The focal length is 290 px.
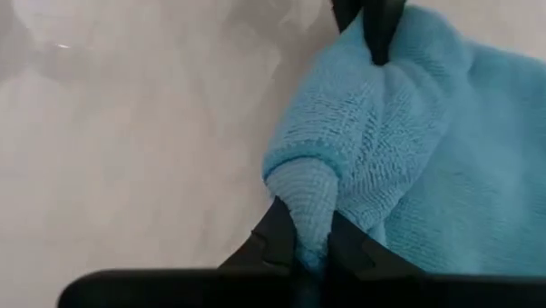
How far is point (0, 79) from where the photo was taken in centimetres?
17.9

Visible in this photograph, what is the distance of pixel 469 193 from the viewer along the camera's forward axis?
0.16m

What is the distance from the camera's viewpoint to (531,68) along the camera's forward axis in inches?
7.21

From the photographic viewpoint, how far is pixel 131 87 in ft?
0.57

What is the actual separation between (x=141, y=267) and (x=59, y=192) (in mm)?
59

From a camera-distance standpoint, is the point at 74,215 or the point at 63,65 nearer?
the point at 74,215

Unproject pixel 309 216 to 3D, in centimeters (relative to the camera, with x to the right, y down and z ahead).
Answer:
(1.0, 1.8, 8.3)

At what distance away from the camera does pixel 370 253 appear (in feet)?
0.21

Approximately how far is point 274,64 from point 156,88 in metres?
0.07

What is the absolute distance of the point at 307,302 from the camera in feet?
0.26

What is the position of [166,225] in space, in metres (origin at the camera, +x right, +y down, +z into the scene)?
(-0.051, 0.034, 0.141)

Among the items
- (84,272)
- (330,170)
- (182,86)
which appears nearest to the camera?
(330,170)

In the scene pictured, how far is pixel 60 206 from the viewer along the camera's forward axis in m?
0.15

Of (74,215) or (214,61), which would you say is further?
(214,61)

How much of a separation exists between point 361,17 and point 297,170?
12.5 centimetres

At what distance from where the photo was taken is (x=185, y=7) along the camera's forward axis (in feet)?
0.64

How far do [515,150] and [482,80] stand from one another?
0.05 metres

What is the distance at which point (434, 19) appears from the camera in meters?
0.18

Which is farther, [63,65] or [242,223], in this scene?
[63,65]

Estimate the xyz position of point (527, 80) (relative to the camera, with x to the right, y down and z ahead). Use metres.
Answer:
(0.160, -0.046, 0.183)

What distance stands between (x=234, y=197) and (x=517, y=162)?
166 mm

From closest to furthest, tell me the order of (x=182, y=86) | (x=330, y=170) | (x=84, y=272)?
(x=330, y=170), (x=84, y=272), (x=182, y=86)

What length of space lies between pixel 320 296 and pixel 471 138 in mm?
146
